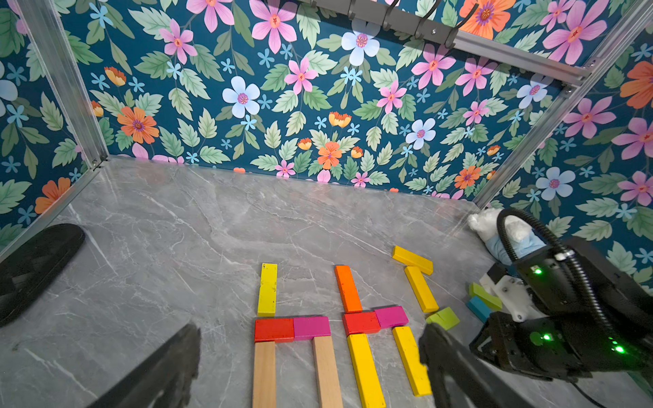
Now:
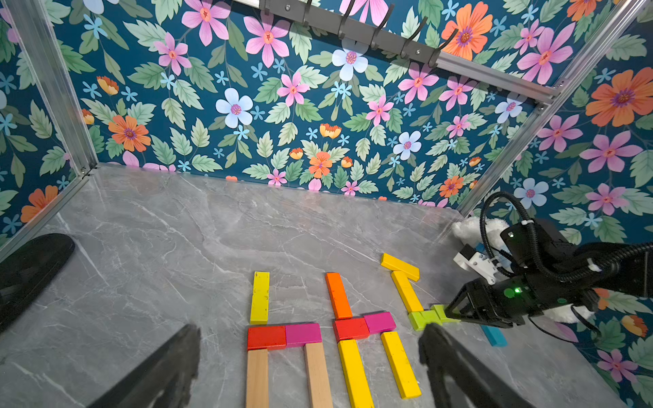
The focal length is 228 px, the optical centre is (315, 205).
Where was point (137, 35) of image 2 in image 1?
[142, 23]
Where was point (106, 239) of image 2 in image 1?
[116, 230]
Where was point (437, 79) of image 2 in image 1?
[453, 61]
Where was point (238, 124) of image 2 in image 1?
[245, 114]
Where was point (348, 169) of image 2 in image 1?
[358, 160]
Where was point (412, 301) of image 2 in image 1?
[425, 296]
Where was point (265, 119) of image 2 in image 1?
[273, 109]
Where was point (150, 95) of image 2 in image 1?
[157, 85]
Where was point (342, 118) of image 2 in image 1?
[352, 105]
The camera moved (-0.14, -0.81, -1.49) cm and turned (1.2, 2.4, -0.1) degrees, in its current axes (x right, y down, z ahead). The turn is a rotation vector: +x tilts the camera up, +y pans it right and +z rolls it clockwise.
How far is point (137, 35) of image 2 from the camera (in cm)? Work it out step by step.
Same point in image 1: (142, 23)
Lens distortion: small, but non-square pixels can throw off triangulation
Depth by eye ≈ 44.8 cm
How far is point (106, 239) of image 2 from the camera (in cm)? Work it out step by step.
Same point in image 1: (116, 230)
Lens distortion: small
Corrected for the turn = (116, 230) rotated by (-1.2, -2.4, 0.1) degrees = (98, 236)
Disparity in x = 98 − 106 = -8 px, too small to triangulate
Depth by eye ≈ 42.5 cm
